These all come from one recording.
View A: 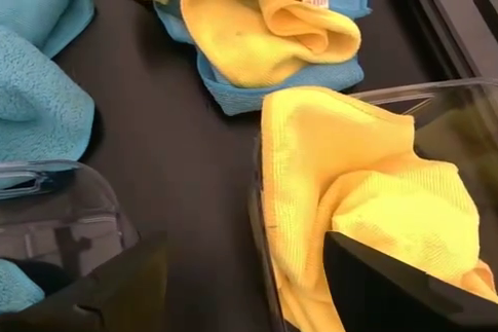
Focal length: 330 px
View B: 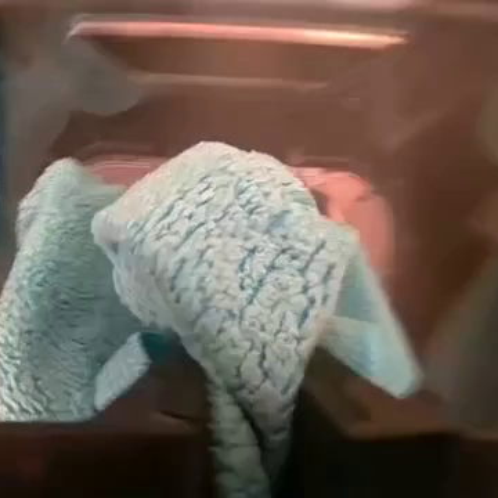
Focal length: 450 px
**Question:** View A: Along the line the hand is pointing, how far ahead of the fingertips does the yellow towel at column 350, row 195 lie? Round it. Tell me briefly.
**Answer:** 0.09m from the fingertips.

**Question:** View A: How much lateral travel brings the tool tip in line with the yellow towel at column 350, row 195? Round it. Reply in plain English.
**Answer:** For the yellow towel at column 350, row 195: 0.07m to the right.

